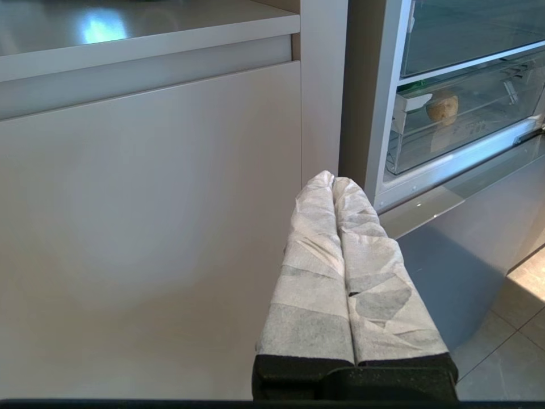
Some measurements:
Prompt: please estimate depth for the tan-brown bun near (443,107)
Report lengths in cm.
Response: The camera is 61.5 cm from the tan-brown bun near (443,107).

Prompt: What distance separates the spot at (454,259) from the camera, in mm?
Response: Its depth is about 784 mm.

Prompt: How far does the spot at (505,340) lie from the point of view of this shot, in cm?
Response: 127.8 cm.

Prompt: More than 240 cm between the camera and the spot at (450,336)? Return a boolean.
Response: False

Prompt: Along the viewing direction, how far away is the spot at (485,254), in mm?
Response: Roughly 879 mm from the viewpoint.

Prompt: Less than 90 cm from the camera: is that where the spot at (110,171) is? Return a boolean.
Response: True

